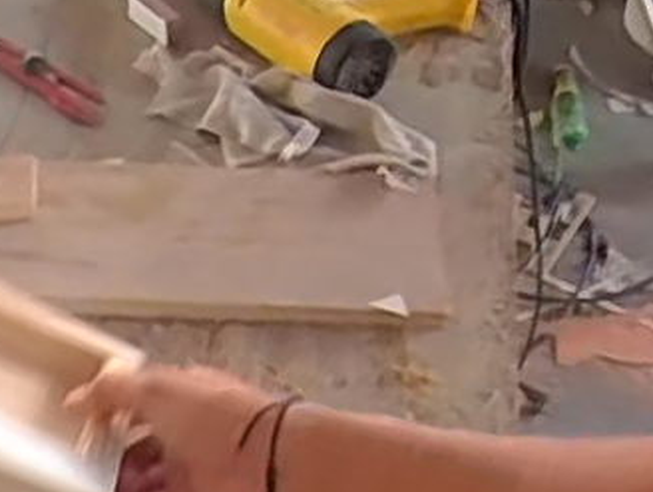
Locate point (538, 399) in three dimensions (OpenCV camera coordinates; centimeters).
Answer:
(30.5, 22.0, 181.7)

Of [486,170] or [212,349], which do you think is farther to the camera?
[486,170]

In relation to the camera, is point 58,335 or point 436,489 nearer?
point 436,489

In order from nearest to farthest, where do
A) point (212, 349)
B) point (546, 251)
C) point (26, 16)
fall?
point (212, 349) → point (26, 16) → point (546, 251)

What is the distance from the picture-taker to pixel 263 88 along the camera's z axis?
3.201ft

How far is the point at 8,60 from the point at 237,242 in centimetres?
27.9

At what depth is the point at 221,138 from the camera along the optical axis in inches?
37.46

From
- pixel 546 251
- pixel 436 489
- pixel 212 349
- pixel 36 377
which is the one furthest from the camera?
pixel 546 251

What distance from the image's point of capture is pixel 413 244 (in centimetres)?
87.3

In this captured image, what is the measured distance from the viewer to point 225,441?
1.858 feet

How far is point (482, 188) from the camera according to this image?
94.3 centimetres

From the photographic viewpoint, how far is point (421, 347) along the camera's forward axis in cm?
82.6

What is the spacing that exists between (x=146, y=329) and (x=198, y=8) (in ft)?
1.100

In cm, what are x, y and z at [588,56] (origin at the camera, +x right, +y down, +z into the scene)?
(50.4, -36.7, 237.3)

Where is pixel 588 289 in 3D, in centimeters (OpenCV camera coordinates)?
(41.8, 6.8, 200.5)

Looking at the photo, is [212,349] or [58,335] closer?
[58,335]

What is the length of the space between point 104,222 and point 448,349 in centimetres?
25.9

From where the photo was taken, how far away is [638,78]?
2.379 meters

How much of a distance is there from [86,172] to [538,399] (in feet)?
3.532

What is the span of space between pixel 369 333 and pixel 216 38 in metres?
0.342

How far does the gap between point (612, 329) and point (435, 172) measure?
110.7 centimetres

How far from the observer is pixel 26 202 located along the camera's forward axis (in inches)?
33.65

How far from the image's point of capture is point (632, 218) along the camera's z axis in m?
2.105
